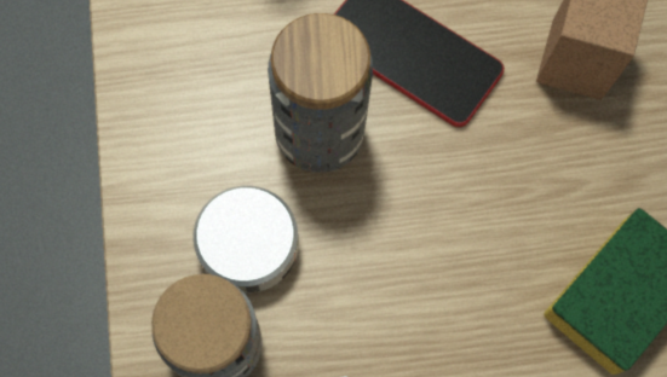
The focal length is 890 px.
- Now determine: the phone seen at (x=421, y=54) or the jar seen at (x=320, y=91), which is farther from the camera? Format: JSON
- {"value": "phone"}
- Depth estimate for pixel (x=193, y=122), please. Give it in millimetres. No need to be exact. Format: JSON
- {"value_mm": 784}
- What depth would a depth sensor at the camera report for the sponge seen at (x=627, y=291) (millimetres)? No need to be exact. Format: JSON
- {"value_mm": 709}
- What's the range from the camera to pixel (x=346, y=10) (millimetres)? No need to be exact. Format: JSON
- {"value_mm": 813}
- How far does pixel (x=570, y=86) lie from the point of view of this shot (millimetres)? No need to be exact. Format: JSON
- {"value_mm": 791}
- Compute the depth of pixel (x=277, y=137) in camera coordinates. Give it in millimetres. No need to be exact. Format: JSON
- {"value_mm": 746}
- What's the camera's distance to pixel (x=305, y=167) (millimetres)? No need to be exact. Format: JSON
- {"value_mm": 758}
